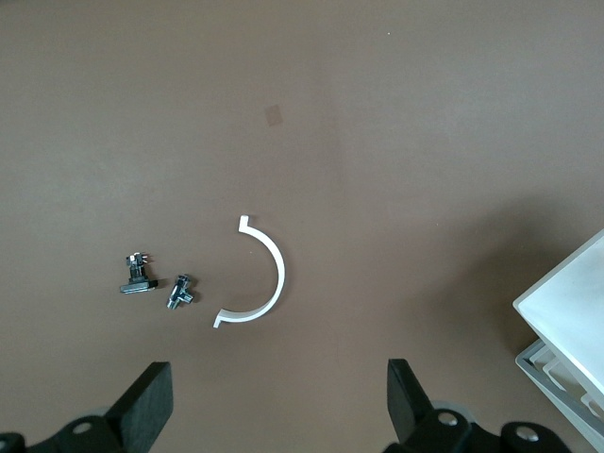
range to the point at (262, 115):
57cm.
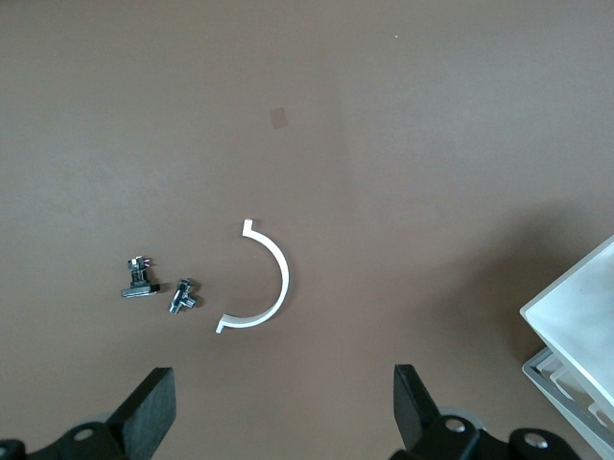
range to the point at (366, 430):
63cm.
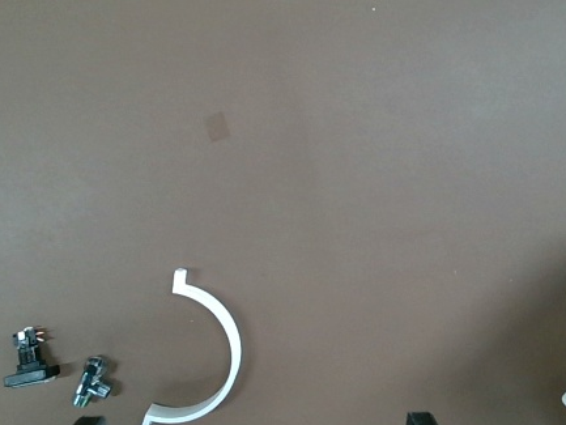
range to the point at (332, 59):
56cm.
